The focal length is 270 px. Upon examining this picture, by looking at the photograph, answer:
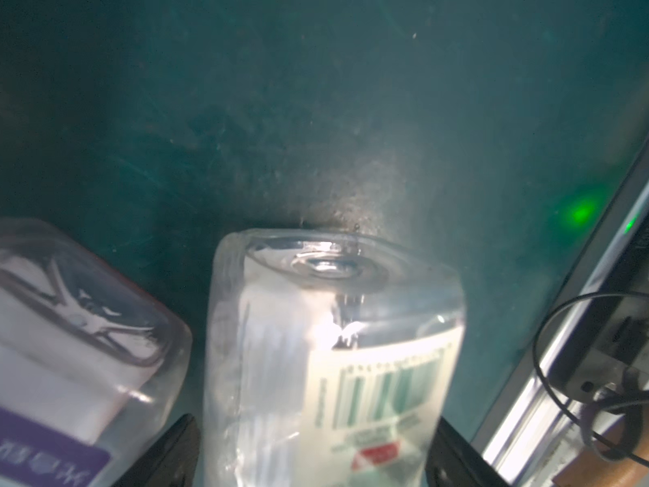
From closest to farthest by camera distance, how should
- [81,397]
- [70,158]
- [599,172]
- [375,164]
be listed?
[81,397]
[70,158]
[375,164]
[599,172]

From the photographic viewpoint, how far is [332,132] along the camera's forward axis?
3.93 inches

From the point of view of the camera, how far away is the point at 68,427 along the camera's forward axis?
55 mm

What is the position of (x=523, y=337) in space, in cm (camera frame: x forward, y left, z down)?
(15.2, -10.9, 4.9)

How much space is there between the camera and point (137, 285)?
0.296ft

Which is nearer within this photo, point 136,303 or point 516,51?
point 136,303

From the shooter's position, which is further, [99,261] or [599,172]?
[599,172]

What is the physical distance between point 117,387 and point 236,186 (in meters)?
0.063

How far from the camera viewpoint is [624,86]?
13.3cm

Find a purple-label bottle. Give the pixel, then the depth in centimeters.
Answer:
[31, 337], 5.4 centimeters

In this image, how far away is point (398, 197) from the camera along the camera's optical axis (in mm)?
113

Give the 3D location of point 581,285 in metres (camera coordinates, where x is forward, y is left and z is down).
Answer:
(0.155, -0.140, 0.022)

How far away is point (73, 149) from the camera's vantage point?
79 mm

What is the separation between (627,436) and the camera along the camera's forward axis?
0.151 metres

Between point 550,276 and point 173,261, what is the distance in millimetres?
179

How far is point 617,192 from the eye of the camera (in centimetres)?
14.7

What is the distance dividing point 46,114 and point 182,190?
39 millimetres

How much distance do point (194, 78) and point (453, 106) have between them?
3.67 inches
